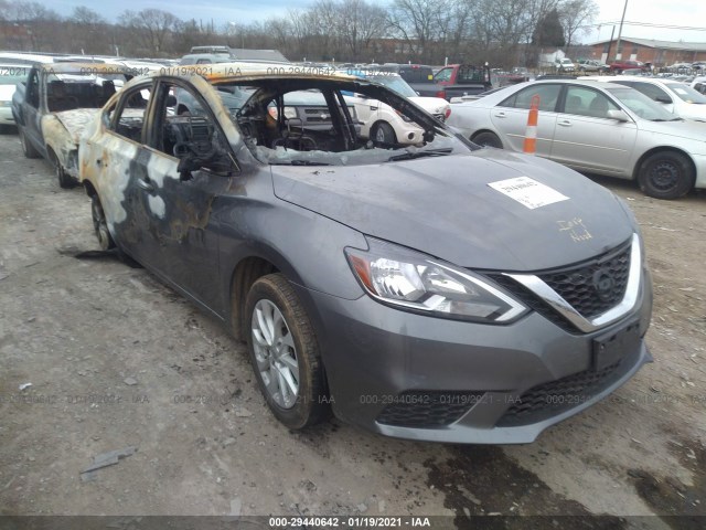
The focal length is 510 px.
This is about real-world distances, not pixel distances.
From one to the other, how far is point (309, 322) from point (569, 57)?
246ft

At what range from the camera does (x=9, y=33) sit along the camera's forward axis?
4275 centimetres

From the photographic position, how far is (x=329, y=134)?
13.0 feet

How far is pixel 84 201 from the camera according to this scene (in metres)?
6.50

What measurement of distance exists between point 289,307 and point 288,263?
0.20 metres

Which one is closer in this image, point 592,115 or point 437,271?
point 437,271

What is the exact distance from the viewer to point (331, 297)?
2.00 meters

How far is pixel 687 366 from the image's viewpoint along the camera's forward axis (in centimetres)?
315

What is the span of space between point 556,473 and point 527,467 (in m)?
0.12

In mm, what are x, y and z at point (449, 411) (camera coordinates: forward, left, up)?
(1964, -371, -561)

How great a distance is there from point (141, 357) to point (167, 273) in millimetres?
593

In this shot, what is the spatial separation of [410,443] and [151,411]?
1.35m

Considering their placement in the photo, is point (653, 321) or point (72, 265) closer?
point (653, 321)

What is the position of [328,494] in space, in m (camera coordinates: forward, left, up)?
(2.18, 0.11, -0.98)

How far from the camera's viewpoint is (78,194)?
22.3ft

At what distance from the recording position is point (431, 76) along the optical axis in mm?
16734

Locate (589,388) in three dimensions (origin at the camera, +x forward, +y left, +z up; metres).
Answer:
(2.16, -1.00, -0.52)

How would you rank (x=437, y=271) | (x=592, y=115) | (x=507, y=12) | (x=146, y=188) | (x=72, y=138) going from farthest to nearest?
1. (x=507, y=12)
2. (x=592, y=115)
3. (x=72, y=138)
4. (x=146, y=188)
5. (x=437, y=271)

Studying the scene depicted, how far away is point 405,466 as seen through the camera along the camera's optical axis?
2350 millimetres

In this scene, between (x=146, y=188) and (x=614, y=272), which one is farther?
(x=146, y=188)

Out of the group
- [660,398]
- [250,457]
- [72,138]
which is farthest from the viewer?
[72,138]

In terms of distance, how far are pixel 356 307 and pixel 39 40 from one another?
51268 mm

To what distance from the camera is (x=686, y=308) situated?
152 inches
